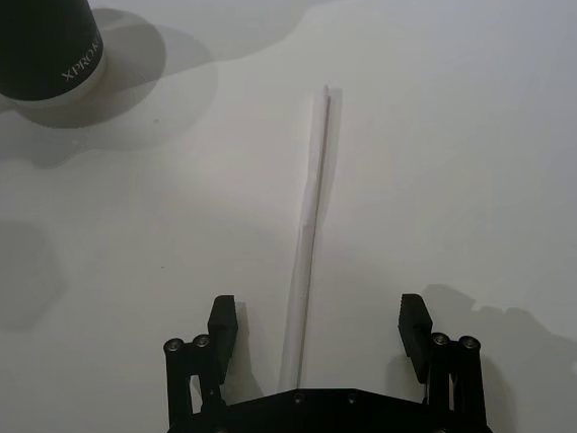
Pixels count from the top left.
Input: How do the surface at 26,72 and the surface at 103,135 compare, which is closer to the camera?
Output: the surface at 26,72
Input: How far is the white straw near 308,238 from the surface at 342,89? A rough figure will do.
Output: 4 inches
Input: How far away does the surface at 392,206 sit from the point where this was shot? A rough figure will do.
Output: 8 inches
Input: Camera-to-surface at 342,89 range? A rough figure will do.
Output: 9 inches
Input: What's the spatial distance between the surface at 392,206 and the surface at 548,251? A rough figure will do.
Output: 3 inches
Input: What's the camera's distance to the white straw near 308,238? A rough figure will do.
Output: 8 inches
